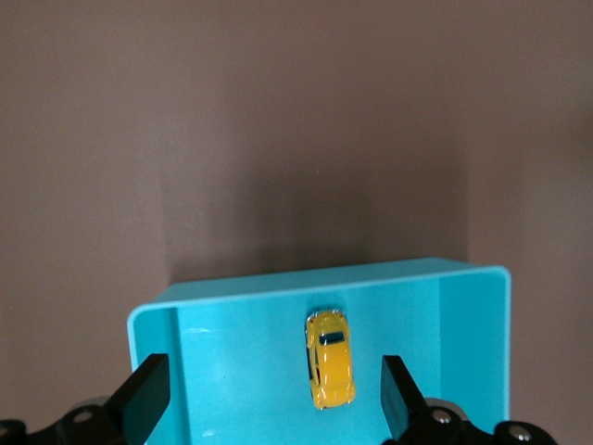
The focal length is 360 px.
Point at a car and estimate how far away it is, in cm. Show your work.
Position in the image: (329, 360)
Endpoints: (325, 311), (334, 407)
Span in pixels = sqrt((334 - 325)^2 + (407 - 311)^2) = 96 px
Actual span ≈ 10.0 cm
Depth = focal length * actual span / span in pixels = 360 * 10.0 / 96 = 37.5 cm
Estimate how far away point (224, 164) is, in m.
0.362
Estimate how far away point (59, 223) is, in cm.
33.9
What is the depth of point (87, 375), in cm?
35.4
